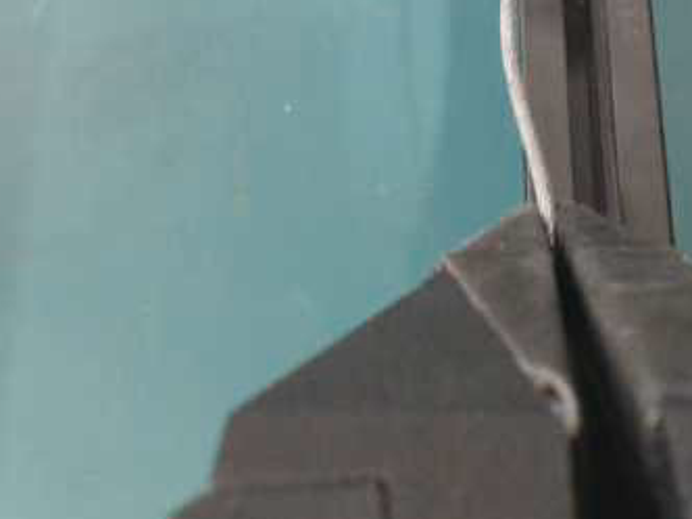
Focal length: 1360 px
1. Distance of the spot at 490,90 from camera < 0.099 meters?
No.
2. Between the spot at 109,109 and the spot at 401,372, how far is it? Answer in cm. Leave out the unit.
16
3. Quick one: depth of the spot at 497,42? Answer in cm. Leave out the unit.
24
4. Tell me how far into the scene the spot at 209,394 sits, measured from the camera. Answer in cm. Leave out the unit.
22
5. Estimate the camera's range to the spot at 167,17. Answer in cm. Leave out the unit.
25
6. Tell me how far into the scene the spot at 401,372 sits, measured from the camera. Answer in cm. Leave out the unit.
10
